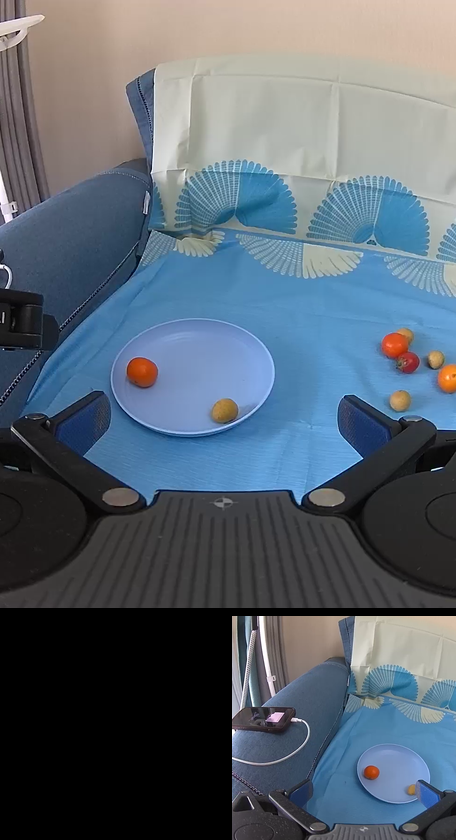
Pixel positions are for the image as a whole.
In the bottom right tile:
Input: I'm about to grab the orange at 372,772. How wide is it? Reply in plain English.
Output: To fit around the orange at 372,772, the fingers should spread 3.9 centimetres.
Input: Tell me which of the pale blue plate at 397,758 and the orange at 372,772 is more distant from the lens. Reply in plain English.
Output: Seen from the camera, of the pale blue plate at 397,758 and the orange at 372,772 the further one is the pale blue plate.
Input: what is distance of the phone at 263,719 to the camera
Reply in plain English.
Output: The range from the camera to the phone at 263,719 is 27.1 centimetres.
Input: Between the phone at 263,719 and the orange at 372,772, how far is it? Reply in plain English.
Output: The direct distance between the orange at 372,772 and the phone at 263,719 works out to 27.4 centimetres.
